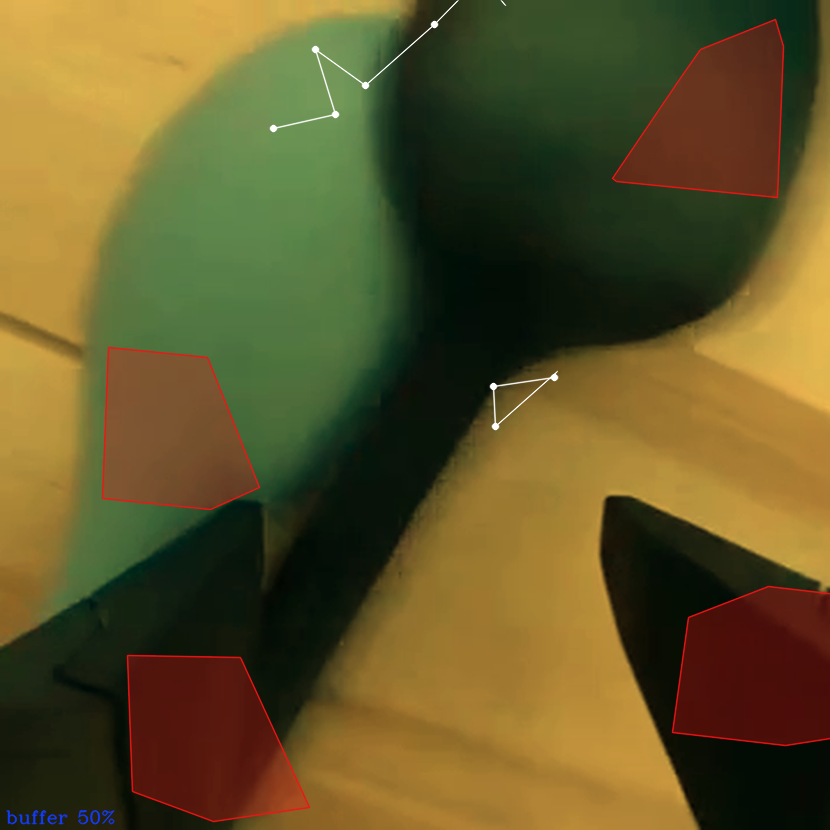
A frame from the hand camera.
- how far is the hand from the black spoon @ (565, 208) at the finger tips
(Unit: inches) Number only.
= 1.9
